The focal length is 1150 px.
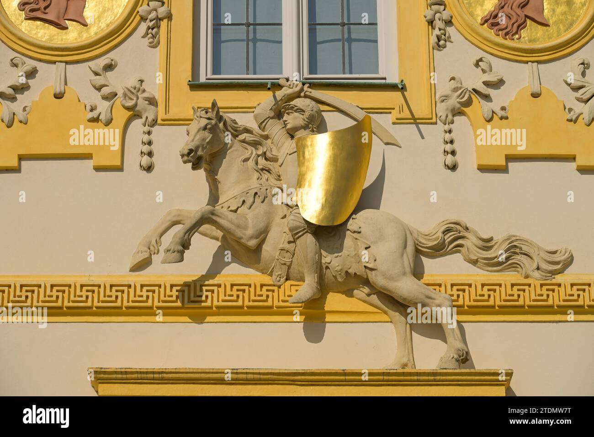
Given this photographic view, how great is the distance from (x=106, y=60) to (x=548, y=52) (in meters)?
3.70

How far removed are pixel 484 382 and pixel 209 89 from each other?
3.27m

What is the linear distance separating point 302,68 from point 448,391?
10.00 ft

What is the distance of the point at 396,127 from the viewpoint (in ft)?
30.9

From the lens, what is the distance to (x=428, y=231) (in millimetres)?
9086

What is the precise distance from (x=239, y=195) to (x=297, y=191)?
1.52 feet

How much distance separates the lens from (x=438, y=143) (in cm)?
939

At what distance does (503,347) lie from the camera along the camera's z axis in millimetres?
8797

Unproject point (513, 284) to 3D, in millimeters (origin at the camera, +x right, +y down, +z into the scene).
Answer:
(1684, 509, 8961)

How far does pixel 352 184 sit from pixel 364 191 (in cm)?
27

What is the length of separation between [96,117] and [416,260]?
2834mm

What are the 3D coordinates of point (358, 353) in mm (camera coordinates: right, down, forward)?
(468, 1021, 8727)

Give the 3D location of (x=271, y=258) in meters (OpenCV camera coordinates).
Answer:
(-0.20, 0.31, 8.92)

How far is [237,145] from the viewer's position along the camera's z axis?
30.2ft

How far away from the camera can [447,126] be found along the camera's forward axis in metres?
9.41

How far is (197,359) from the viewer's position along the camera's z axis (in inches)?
342

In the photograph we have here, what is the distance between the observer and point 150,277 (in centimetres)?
892

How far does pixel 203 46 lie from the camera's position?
974 centimetres
